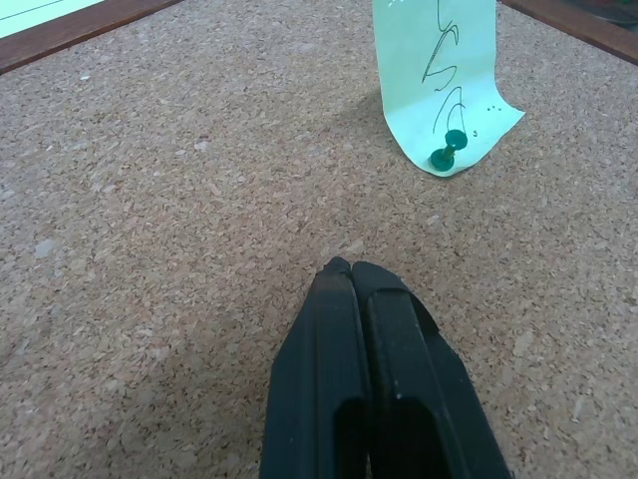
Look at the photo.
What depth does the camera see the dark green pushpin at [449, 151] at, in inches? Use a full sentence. The dark green pushpin at [449, 151] appears at a camera distance of 4.8 in.
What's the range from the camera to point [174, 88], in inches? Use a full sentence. Seen from the camera, point [174, 88] lies at a depth of 5.6 in.
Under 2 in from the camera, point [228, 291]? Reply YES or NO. NO
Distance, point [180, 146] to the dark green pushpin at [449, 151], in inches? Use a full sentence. The dark green pushpin at [449, 151] lies at a distance from point [180, 146] of about 3.4 in.
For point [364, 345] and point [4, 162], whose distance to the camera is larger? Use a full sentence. Of the two, point [364, 345] and point [4, 162], the farther is point [4, 162].
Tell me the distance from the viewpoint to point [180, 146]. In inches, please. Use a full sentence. In this image, the depth of point [180, 146] is roughly 5.0 in.
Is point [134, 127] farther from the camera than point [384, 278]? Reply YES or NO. YES
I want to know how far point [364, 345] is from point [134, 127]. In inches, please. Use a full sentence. Point [364, 345] and point [134, 127] sit about 4.4 in from each other.
